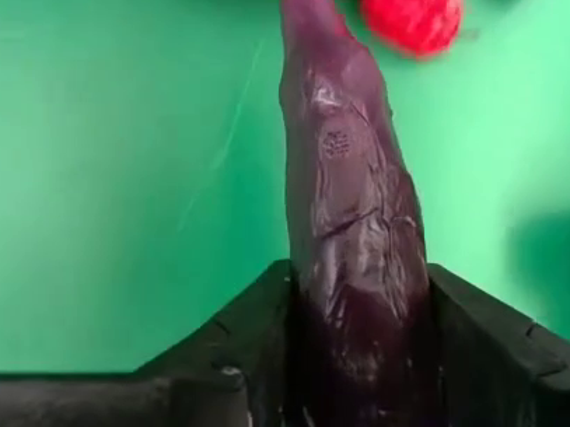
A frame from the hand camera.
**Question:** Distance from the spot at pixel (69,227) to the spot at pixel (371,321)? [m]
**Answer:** 0.092 m

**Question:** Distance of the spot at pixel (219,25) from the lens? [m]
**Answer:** 0.144 m

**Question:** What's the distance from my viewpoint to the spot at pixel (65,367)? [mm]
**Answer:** 132 mm

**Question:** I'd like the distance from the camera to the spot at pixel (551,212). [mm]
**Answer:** 185 mm

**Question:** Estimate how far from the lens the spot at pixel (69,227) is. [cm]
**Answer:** 13.2 cm

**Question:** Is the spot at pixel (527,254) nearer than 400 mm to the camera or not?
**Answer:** yes

